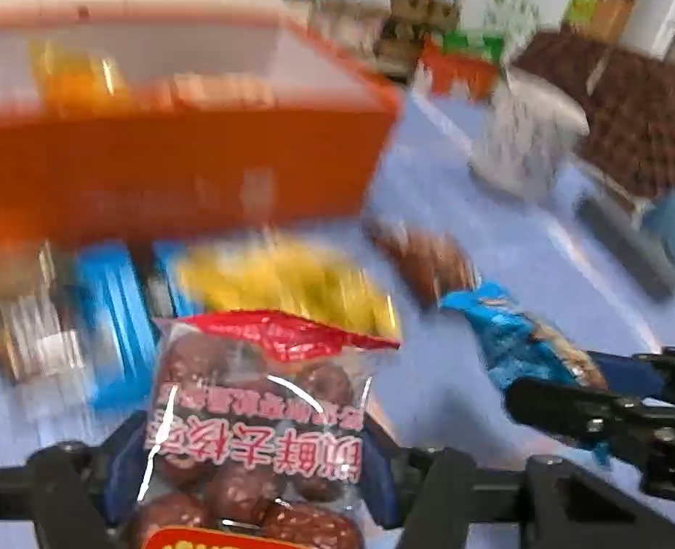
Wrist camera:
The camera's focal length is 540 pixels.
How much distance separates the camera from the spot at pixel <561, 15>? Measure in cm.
Roughly 193.4 cm from the viewpoint.
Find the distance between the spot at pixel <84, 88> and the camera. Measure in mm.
It's roughly 293 mm from the lens.
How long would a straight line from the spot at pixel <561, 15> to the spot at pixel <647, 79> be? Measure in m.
I get 0.625 m.
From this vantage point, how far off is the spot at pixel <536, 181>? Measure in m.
Looks like 0.503 m.
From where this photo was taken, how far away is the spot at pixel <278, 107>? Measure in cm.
I'd estimate 29.1 cm.
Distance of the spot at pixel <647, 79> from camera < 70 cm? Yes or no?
No
